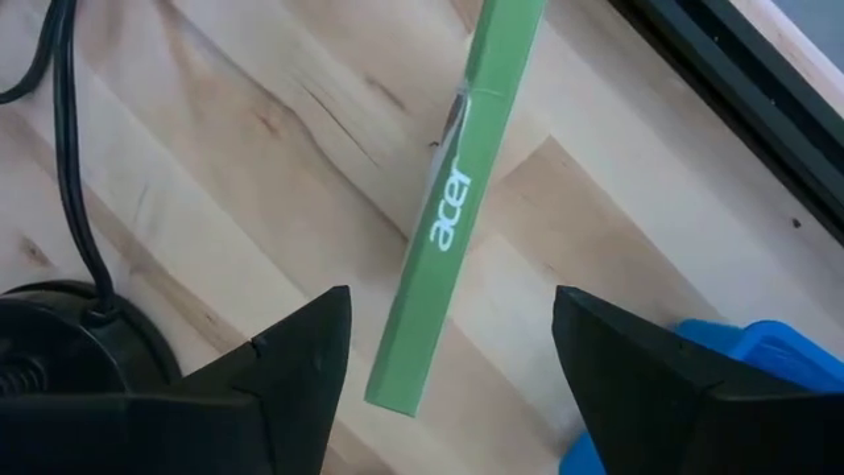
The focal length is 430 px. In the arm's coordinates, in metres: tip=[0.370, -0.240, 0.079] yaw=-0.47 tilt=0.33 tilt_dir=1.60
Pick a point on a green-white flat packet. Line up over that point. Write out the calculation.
Green-white flat packet: at (455, 213)
Where the gripper would land: (476, 262)
Error right in the picture ≈ -0.002 m
Error up in the picture ≈ 0.024 m
Picture right, in the arm's axes = (cos(yaw), sin(yaw)) = (cos(-0.47), sin(-0.47)) = (0.892, -0.453)
Picture up, in the arm's axes = (-sin(yaw), cos(yaw)) = (0.453, 0.892)
Move = error right × picture right + error up × picture up = -0.002 × (0.892, -0.453) + 0.024 × (0.453, 0.892) = (0.009, 0.022) m
New position = tip + move = (0.370, -0.240) + (0.009, 0.022) = (0.379, -0.218) m
Distance to move = √(0.009² + 0.022²) = 0.024 m
Lined up to begin with (within 0.02 m)? 0.024 ≥ 0.02, so no
